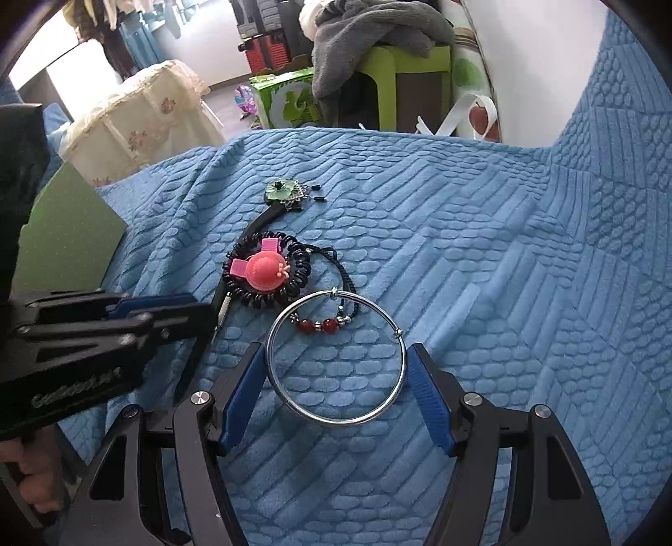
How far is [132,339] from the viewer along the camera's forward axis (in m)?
0.081

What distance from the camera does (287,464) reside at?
10.5 centimetres

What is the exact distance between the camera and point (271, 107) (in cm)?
56.8

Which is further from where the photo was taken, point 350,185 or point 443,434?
point 350,185

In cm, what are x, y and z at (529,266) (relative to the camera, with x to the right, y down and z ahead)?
(13.7, -0.9, 14.2)

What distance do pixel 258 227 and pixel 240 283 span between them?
0.151ft

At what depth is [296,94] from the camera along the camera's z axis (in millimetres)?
570

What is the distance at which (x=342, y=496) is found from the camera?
9.5 centimetres

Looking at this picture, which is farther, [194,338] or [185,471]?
[194,338]

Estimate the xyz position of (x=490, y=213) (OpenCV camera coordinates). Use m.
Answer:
(0.119, -0.051, 0.166)

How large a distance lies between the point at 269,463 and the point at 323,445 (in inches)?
1.22

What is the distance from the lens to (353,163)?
20.0cm

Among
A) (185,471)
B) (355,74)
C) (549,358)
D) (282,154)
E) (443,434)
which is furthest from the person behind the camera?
(355,74)

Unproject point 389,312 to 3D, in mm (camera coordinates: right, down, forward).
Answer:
(31, 18, 139)

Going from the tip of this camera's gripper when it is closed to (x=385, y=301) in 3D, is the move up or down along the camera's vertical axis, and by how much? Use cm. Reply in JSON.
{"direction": "up", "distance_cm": 2.4}

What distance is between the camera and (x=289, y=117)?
24.43 inches

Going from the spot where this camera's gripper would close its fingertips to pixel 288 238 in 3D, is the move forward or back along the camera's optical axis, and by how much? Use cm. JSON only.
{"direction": "forward", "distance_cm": 2.9}

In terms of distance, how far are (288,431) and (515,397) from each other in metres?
0.124

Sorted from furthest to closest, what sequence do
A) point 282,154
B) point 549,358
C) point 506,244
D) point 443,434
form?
point 282,154 → point 506,244 → point 549,358 → point 443,434

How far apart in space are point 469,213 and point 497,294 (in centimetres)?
6.5

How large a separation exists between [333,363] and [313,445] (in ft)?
0.147

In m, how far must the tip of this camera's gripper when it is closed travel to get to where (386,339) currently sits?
0.028

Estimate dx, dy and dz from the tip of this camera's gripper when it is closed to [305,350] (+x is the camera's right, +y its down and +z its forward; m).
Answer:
(-0.016, 0.001, 0.005)

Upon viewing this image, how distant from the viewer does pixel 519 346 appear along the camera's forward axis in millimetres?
120

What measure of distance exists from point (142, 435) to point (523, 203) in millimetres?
271

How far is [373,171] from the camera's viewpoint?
19.4 cm

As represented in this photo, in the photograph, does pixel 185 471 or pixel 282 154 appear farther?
pixel 282 154
